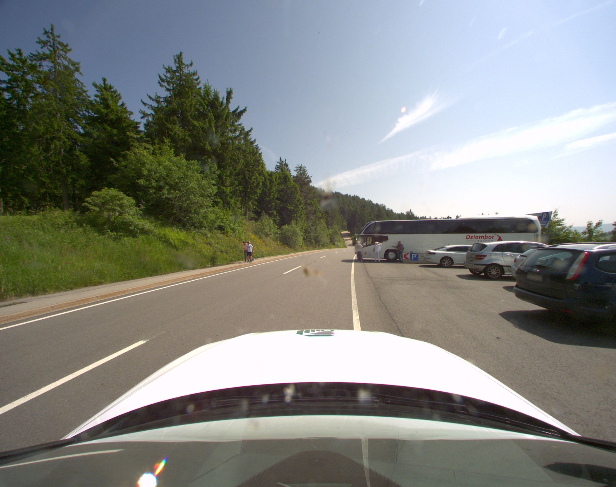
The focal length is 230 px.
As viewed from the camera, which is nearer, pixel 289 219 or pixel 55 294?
pixel 55 294

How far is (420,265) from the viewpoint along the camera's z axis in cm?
1546

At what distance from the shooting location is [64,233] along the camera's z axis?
9.66m

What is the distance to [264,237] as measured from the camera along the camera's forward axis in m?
33.5

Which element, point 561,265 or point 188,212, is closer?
point 561,265

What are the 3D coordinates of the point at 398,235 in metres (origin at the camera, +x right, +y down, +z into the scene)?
(7.00, -0.56, 18.75)

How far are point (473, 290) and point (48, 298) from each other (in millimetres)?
12826

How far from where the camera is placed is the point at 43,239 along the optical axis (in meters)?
8.97

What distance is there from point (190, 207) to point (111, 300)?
12804mm

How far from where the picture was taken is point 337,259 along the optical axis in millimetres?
21097

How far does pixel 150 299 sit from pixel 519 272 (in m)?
9.30

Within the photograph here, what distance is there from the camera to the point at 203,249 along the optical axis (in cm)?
1742

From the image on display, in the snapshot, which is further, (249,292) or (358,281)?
(358,281)

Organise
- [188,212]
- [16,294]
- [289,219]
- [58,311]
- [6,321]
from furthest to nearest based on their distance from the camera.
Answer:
[289,219] > [188,212] > [16,294] > [58,311] > [6,321]

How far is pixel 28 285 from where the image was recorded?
7.12 meters

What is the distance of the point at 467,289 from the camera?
7.34 m

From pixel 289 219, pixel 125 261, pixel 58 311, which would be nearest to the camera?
pixel 58 311

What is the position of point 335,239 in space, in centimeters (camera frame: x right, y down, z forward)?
(806, -97, 7865)

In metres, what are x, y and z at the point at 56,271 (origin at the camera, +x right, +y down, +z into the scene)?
(-8.87, 1.00, 8.00)

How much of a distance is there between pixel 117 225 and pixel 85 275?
16.9 ft

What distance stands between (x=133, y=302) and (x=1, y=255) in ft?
16.5

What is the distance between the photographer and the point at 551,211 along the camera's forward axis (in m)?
19.0

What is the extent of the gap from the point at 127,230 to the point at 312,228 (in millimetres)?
45483
